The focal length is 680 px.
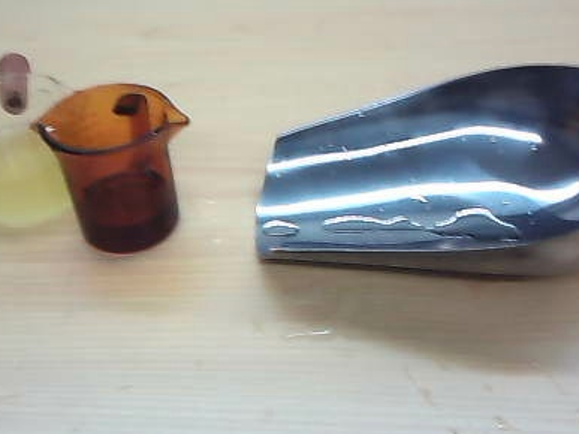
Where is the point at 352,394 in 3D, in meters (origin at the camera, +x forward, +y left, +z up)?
(0.255, -0.023, -0.066)

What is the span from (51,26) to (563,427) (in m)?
0.446

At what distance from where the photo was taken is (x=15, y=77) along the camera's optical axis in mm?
361

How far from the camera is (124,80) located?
445 mm

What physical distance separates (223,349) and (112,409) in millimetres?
49

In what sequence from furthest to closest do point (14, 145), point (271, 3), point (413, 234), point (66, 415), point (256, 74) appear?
point (271, 3), point (256, 74), point (14, 145), point (413, 234), point (66, 415)

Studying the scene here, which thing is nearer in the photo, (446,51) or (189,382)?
(189,382)

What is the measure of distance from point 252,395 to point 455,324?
0.286ft

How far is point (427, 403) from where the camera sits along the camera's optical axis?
9.93 inches

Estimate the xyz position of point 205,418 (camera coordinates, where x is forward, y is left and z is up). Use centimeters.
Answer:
(24.8, 3.1, -7.4)

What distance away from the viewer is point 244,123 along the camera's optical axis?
15.67 inches

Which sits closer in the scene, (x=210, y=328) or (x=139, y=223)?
(x=210, y=328)

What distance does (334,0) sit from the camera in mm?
523

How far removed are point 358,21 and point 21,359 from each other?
337 mm

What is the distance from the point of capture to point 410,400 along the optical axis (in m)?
0.253

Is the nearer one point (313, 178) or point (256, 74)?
point (313, 178)

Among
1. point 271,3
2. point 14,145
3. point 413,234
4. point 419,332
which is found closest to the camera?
point 419,332

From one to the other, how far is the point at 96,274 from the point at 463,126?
18.7 cm

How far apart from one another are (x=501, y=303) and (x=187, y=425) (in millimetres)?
136

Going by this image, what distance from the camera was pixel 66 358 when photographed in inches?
10.65

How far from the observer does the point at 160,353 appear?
271 millimetres

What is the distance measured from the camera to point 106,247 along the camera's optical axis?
31.4cm

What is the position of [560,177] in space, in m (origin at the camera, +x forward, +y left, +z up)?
(0.300, -0.113, 0.017)
